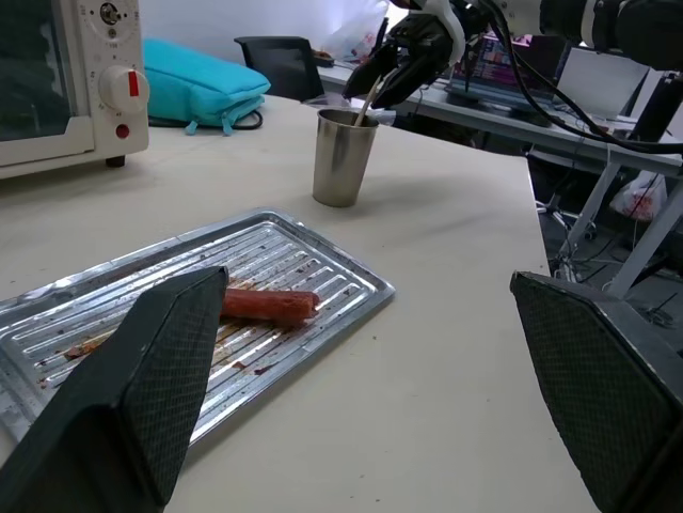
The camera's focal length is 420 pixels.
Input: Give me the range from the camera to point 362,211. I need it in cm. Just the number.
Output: 44.4
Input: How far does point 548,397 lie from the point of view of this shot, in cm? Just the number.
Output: 8.6
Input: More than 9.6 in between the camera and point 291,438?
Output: no
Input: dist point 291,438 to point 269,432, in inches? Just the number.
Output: 0.4
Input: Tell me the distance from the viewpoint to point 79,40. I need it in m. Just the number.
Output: 0.347
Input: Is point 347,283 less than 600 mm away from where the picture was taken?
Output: yes
